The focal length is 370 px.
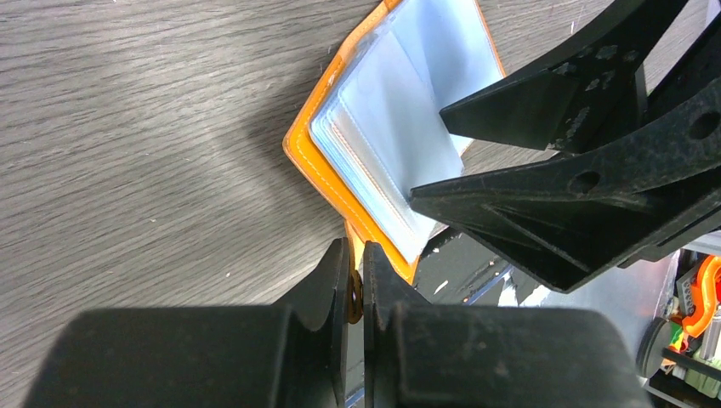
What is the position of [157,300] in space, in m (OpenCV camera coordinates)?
(-0.081, 0.038, 0.146)

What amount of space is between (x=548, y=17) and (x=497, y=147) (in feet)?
0.342

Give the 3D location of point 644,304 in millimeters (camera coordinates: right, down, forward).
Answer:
(459, 161, 587)

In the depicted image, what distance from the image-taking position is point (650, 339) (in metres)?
0.619

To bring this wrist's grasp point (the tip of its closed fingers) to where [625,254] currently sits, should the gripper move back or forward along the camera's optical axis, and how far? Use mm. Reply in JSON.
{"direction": "back", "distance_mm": 23}

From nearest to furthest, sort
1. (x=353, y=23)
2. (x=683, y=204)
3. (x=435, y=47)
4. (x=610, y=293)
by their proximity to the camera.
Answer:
(x=683, y=204)
(x=353, y=23)
(x=435, y=47)
(x=610, y=293)

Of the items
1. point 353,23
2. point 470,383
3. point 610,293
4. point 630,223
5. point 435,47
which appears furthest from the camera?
point 610,293

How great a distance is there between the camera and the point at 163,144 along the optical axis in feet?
0.445

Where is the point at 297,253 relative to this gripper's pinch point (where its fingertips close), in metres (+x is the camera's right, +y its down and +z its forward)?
(-0.028, 0.006, 0.031)

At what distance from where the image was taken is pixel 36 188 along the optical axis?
11.7 centimetres

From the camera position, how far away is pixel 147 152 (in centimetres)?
13.3

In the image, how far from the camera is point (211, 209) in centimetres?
15.1

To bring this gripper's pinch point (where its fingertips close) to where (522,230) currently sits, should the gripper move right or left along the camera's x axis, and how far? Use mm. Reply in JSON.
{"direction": "right", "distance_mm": 71}

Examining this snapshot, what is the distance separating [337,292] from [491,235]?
0.333 feet

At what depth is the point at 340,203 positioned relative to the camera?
14.8 cm

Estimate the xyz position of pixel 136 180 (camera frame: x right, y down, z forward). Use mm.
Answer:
(-82, -9, 133)

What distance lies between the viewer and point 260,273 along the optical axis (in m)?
0.171

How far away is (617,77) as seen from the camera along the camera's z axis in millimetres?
156

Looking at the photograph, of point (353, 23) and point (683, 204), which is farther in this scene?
point (353, 23)

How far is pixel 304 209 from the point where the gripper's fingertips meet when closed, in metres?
0.040

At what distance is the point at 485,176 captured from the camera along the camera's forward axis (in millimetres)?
150

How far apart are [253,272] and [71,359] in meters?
0.141

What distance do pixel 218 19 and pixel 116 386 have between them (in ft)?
0.465

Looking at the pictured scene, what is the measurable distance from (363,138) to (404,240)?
0.054 meters

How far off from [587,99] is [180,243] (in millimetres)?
189

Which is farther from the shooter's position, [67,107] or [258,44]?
[258,44]

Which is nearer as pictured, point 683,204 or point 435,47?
point 683,204
